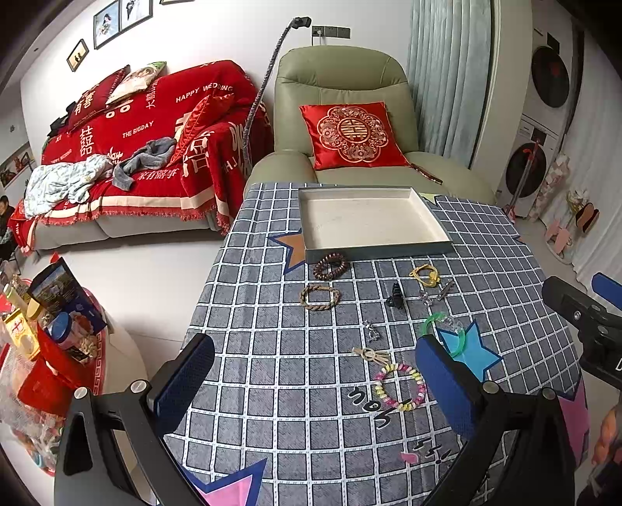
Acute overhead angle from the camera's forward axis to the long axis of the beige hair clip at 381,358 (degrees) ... 69°
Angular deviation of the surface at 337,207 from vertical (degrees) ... 88°
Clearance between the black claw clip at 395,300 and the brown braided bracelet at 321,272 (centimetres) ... 9 cm
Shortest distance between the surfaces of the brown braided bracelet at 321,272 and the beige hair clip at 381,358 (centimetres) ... 13 cm
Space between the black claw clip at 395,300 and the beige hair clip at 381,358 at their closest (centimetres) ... 7 cm
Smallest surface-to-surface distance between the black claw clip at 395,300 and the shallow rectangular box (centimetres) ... 7 cm
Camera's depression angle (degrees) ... 45°
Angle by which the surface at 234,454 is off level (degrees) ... 0°
